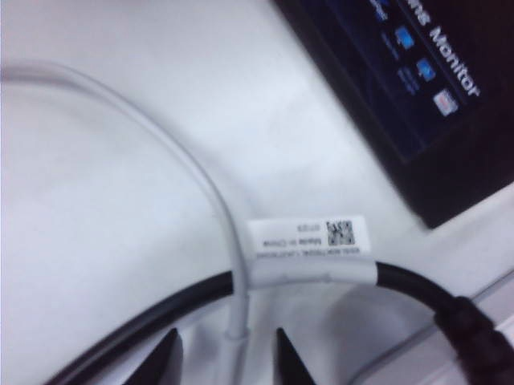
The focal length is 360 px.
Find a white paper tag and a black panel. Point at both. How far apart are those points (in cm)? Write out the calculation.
White paper tag: at (309, 237), depth: about 10.6 cm
Black panel: at (418, 96), depth: about 14.7 cm
Difference across the image: about 7.1 cm
Depth difference = 14.7 - 10.6 = 4.1 cm
Straight-line distance = sqrt(difference across the image^2 + depth difference^2) = sqrt(7.1^2 + 4.1^2) = 8.2 cm
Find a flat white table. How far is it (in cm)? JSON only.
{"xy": [97, 265], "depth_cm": 11.4}
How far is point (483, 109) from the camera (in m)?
0.15
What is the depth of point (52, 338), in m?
0.11
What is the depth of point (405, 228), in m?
0.14
